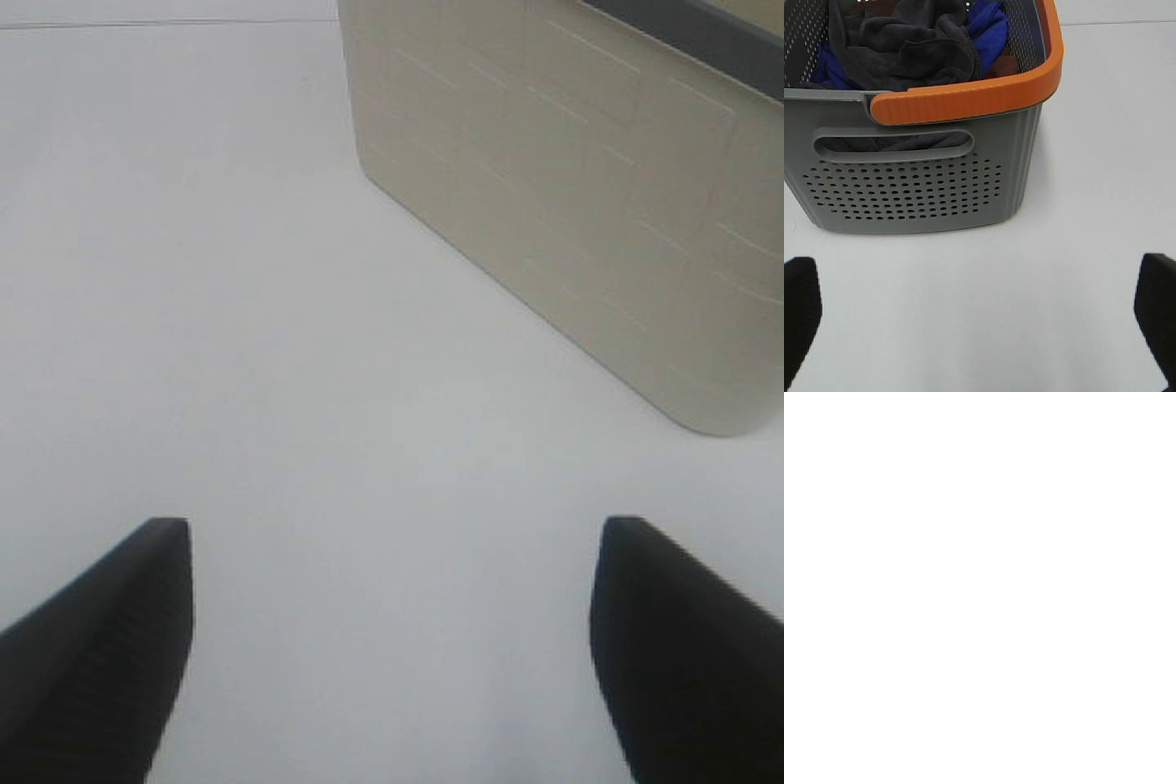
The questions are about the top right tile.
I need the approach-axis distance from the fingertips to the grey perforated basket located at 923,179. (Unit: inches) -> 8.7
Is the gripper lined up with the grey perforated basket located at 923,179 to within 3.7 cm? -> No
